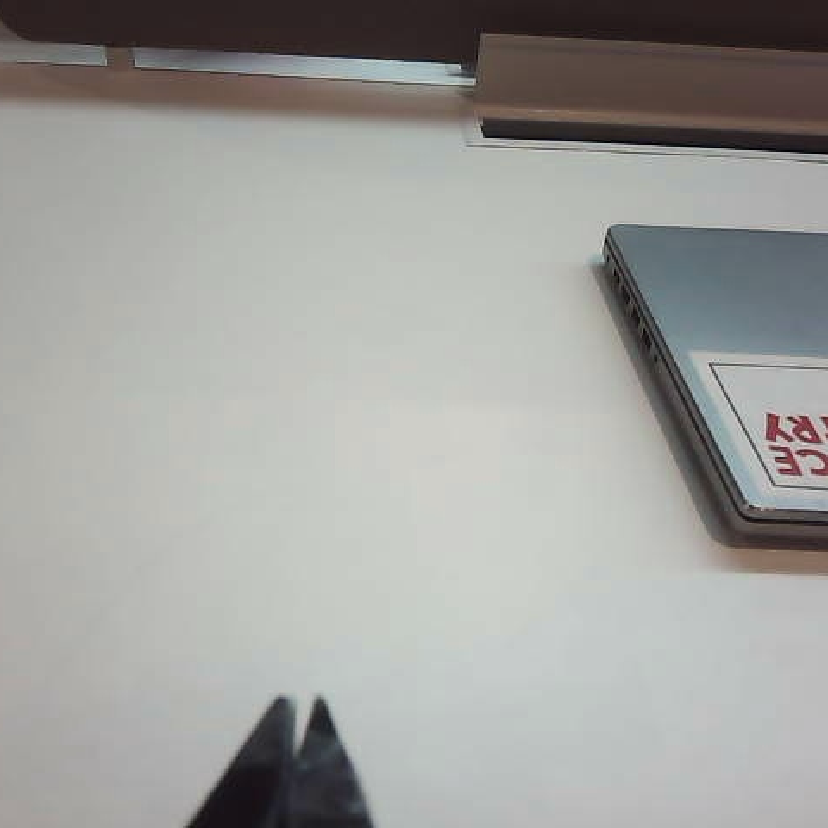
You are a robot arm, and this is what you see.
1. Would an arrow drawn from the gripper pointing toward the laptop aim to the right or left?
right
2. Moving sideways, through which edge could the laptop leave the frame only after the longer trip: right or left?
left
